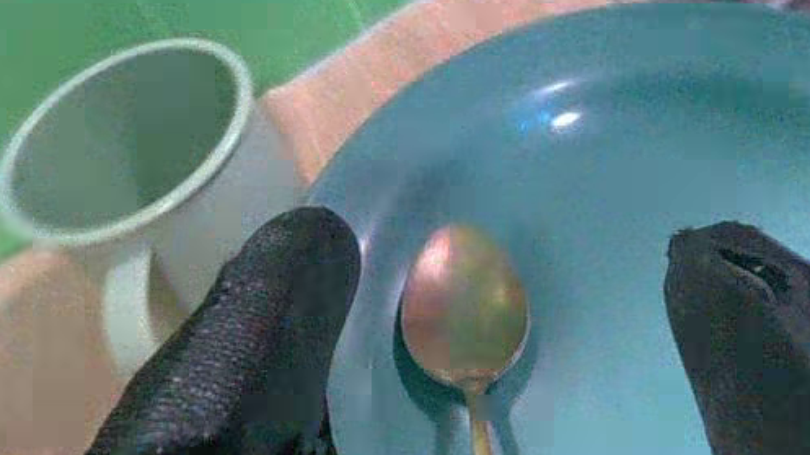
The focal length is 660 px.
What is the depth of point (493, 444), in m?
0.193
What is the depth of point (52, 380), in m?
0.257
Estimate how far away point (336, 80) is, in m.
0.313
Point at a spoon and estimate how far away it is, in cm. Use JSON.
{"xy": [466, 315], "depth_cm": 21.3}
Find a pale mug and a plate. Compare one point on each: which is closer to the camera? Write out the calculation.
Pale mug: pixel (180, 198), depth ≈ 19.0 cm
Plate: pixel (585, 136), depth ≈ 24.8 cm
Compare the depths: 19.0 < 24.8
Answer: pale mug
